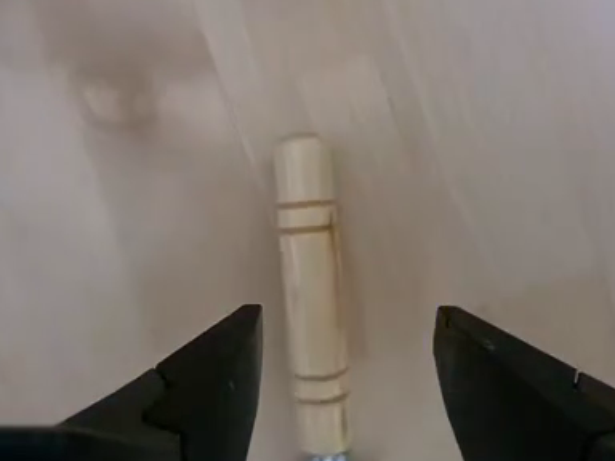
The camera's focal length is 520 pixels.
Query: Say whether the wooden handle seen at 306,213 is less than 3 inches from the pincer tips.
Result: Yep.
